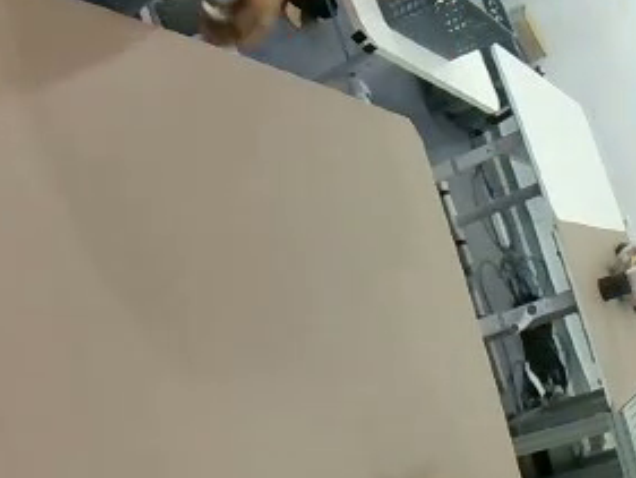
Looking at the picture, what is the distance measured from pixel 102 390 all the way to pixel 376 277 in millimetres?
446

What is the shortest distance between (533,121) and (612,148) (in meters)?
1.596

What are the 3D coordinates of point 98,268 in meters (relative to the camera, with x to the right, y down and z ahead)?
(-0.155, 0.019, 0.563)

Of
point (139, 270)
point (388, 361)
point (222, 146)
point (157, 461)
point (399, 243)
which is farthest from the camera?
point (399, 243)

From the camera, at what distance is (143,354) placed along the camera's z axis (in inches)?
22.39

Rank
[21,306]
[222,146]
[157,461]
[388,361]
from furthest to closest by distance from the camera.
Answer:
[388,361]
[222,146]
[157,461]
[21,306]

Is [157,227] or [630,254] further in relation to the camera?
[630,254]

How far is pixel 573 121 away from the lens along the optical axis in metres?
3.294

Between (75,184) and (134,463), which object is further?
(75,184)

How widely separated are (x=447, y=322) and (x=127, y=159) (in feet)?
1.760

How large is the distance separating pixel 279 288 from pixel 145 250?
168 mm

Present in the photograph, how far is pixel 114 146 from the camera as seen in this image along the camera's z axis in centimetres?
62.3

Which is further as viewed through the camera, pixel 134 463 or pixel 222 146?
pixel 222 146

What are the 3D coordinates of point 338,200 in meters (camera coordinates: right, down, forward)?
(0.022, -0.043, 0.900)

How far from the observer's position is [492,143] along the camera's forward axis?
3.866m

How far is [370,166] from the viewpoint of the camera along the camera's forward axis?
3.273 feet

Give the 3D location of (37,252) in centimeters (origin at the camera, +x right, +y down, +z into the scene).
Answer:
(-18.5, 0.6, 51.9)

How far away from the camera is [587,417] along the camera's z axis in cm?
249.1

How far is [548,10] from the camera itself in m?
4.304

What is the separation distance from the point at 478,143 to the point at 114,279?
3610 mm

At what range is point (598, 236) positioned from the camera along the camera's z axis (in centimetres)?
295.3

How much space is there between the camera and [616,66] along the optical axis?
4.083 metres

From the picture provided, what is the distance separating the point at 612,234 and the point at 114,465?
2.962 meters
